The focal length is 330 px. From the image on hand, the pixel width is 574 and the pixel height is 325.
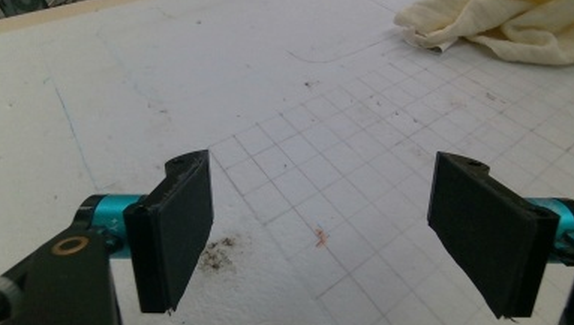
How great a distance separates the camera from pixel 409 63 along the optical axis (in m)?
0.287

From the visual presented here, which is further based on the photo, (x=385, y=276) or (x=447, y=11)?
(x=447, y=11)

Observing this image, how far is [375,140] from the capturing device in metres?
0.224

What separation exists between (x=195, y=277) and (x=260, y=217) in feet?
0.149

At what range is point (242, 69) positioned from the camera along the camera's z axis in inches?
11.05

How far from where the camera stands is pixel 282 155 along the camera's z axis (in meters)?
0.215

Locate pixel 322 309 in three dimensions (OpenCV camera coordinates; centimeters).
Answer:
(1.7, 6.8, 15.1)

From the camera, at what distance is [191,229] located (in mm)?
86

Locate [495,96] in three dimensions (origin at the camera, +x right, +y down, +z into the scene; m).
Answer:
(0.166, -0.053, 0.256)

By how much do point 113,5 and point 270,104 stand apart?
0.846ft

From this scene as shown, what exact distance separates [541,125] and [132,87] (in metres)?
0.316

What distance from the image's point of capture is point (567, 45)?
28.3 cm

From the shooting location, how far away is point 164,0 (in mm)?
373

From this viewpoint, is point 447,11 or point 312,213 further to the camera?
point 447,11

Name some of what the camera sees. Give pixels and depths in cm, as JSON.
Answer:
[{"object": "crumpled cream cloth", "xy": [511, 17], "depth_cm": 29.7}, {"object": "white gridded mat", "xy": [285, 66], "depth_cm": 28.4}]

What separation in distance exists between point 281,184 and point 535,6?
289 mm

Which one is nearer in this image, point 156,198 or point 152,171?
point 156,198

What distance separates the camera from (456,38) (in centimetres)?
29.1
